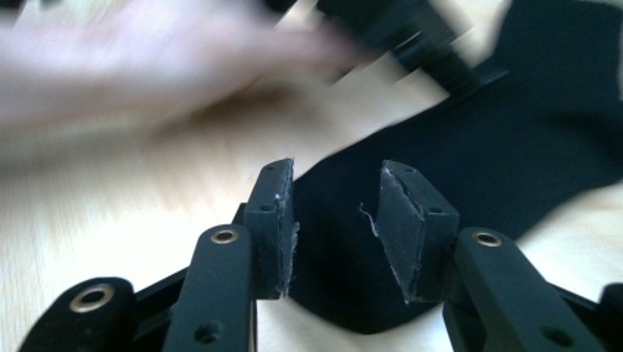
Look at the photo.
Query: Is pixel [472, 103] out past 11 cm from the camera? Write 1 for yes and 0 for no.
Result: 1
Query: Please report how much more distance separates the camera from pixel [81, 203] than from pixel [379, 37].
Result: 5.8 cm
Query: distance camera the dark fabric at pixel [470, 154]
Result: 16.8 cm
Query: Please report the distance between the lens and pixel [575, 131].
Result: 17.0 cm
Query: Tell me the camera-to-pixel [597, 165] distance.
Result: 16.0 cm
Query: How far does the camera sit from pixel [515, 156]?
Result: 16.5 cm
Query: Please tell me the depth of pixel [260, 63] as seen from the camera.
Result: 14.4 cm
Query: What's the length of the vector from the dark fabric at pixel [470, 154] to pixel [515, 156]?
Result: 2.2 cm
